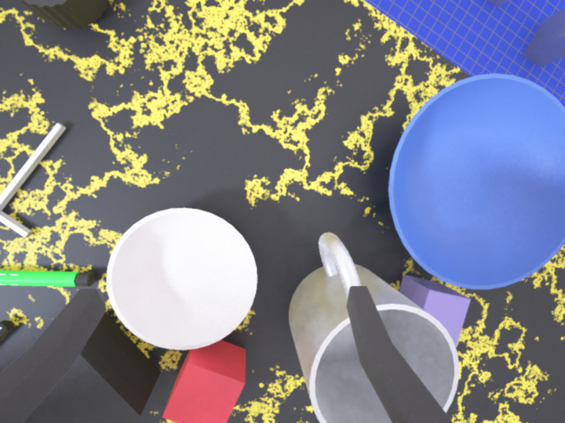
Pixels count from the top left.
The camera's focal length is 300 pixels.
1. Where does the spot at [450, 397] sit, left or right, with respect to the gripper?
right
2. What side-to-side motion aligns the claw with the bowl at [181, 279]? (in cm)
left by 5.6 centimetres
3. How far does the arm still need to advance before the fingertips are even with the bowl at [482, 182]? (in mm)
145 millimetres
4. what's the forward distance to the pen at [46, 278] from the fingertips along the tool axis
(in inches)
3.1 inches
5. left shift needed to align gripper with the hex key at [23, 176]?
yes
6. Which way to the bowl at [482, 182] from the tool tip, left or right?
right
